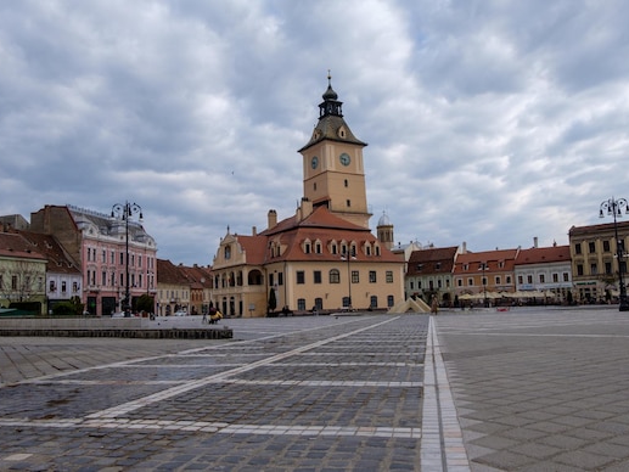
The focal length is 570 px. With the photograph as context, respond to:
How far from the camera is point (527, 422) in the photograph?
6.10 metres

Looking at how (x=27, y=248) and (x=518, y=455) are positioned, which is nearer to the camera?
(x=518, y=455)

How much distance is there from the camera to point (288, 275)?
6324 cm

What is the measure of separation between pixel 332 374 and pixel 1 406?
17.8ft

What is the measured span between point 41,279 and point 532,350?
61141 millimetres

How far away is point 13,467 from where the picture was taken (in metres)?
4.91

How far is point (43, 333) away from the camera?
2738 cm

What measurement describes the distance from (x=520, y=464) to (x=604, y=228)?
83699 millimetres

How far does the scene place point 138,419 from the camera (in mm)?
6886

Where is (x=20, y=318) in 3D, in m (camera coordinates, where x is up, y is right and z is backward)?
(-4.38, -15.69, -30.62)

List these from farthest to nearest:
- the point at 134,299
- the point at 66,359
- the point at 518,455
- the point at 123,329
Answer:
1. the point at 134,299
2. the point at 123,329
3. the point at 66,359
4. the point at 518,455

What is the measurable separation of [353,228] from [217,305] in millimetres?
20585

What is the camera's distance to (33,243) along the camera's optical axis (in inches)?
2669

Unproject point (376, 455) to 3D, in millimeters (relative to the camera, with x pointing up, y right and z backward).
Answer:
(-1937, 547, -5011)

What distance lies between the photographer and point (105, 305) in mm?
73126

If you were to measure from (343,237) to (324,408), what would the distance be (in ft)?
206

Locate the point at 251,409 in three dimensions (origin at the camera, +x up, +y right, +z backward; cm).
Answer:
(-223, -81, -735)

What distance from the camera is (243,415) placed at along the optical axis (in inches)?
274

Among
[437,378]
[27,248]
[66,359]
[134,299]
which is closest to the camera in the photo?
[437,378]

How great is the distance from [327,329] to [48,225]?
5482 centimetres

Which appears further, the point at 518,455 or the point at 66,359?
the point at 66,359

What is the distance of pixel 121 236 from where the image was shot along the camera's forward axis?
76489mm

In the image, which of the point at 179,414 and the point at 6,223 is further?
the point at 6,223
